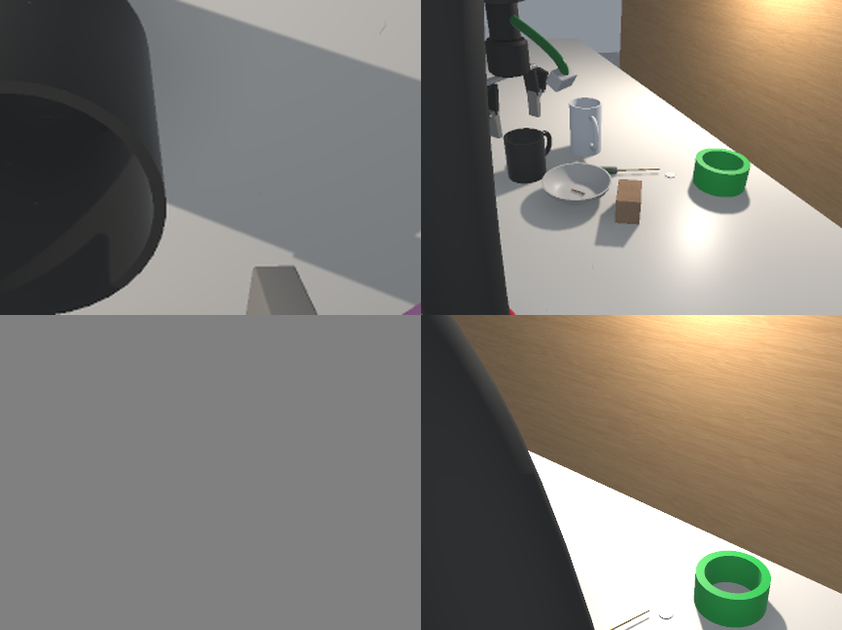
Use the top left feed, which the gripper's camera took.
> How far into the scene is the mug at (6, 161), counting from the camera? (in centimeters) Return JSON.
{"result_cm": 21.0}
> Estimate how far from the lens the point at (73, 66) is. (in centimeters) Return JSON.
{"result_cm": 14.0}
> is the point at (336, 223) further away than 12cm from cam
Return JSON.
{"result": true}
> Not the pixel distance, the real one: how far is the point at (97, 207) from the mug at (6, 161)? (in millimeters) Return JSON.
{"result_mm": 42}
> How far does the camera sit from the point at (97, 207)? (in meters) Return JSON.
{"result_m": 0.191}
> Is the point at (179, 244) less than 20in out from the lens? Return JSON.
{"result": true}
